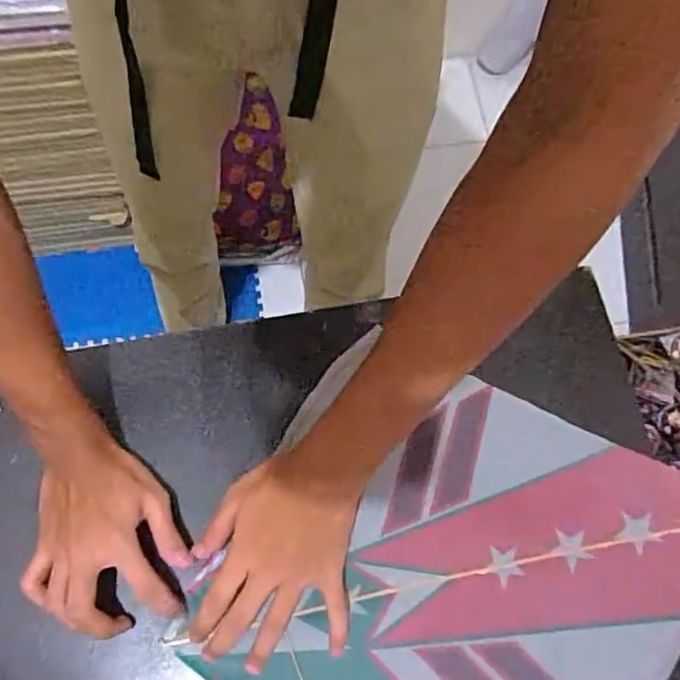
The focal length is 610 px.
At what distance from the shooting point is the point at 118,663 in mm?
428

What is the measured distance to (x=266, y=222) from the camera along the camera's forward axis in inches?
48.18

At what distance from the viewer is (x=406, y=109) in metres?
0.634

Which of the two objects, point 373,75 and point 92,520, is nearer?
point 92,520

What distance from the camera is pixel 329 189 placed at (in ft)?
2.226

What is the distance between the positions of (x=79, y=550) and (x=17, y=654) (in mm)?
109

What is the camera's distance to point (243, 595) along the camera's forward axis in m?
0.423

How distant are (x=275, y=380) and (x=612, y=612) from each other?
32.7 centimetres

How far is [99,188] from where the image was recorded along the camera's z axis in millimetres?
1129

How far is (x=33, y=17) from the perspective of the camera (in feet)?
2.716

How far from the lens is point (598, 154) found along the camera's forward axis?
30.9 centimetres

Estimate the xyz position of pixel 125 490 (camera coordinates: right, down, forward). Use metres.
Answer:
(-0.165, 0.116, 0.443)

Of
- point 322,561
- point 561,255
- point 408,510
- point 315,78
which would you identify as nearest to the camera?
point 561,255

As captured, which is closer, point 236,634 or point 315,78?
point 236,634

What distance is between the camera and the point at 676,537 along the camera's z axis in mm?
482

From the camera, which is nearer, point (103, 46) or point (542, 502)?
point (542, 502)

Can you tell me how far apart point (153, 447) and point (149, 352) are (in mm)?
84

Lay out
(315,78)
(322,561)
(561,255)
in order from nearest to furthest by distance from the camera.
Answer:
(561,255), (322,561), (315,78)

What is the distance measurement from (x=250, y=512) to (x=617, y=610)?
29.4cm

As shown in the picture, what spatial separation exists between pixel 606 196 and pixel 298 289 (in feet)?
3.476

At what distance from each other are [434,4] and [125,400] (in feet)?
1.423

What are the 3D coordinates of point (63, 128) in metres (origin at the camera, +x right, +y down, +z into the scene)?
(-0.442, -0.327, 0.988)

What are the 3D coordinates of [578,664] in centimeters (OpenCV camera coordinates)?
(18.2, 25.0, 45.4)
